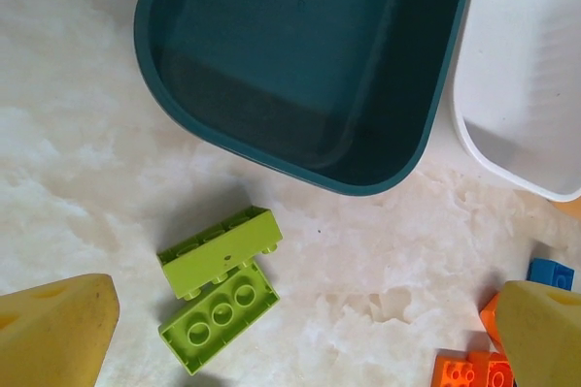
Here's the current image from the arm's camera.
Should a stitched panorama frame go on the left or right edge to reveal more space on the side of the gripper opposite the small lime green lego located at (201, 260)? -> right
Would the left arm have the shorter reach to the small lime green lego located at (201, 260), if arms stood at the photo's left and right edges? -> yes
